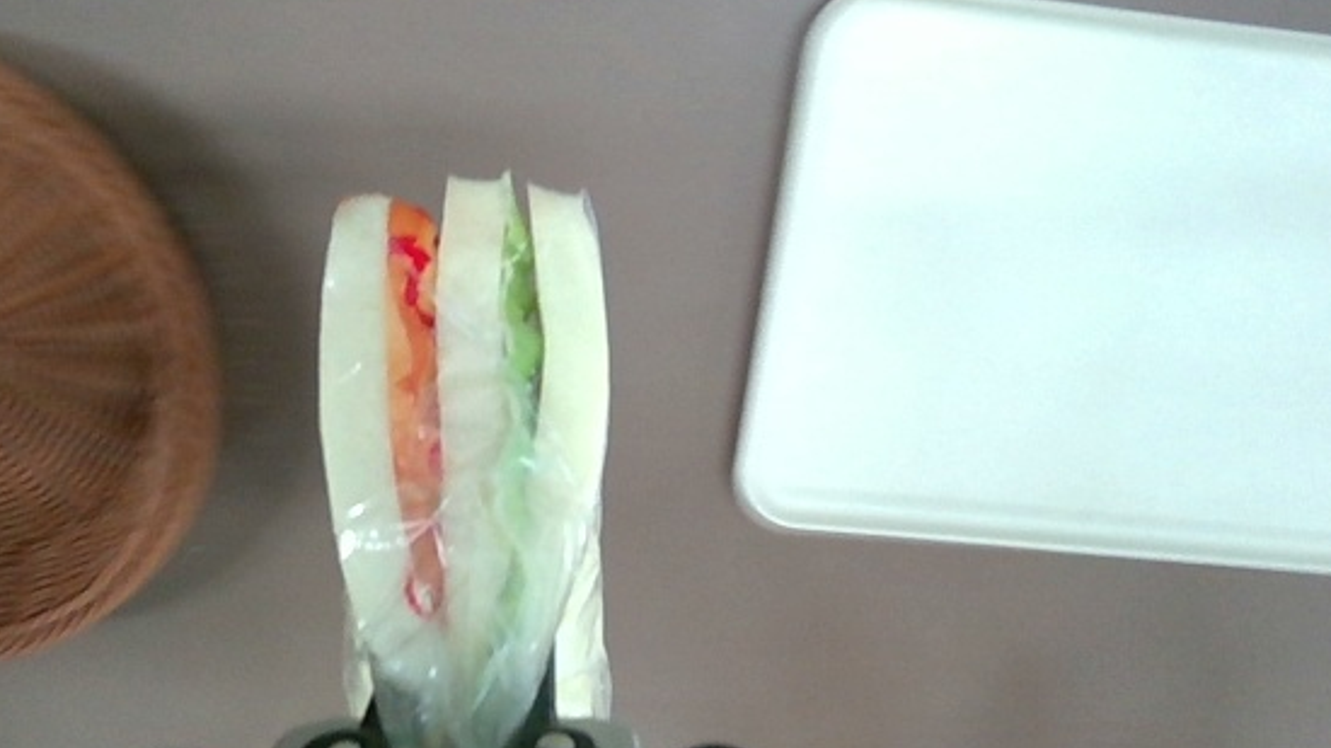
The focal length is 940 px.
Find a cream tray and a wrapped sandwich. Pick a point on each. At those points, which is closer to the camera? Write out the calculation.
Cream tray: pixel (1080, 279), depth ≈ 45.4 cm
Wrapped sandwich: pixel (463, 434), depth ≈ 13.9 cm
Comparison: 13.9 < 45.4
Closer to the camera: wrapped sandwich
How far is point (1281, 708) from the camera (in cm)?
52.6
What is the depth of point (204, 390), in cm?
40.6
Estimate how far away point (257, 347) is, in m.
0.451
